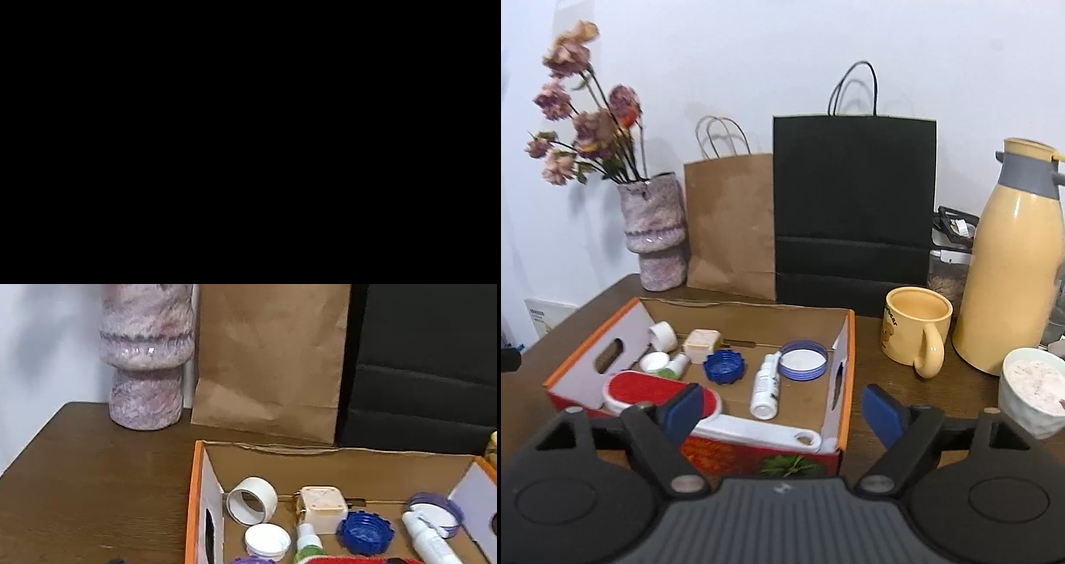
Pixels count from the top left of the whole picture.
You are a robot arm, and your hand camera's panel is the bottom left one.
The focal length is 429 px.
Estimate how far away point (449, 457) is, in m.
0.466
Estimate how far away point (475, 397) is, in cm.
55.4
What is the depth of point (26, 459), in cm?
49.7
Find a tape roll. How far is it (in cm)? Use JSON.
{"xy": [251, 499], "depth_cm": 42.8}
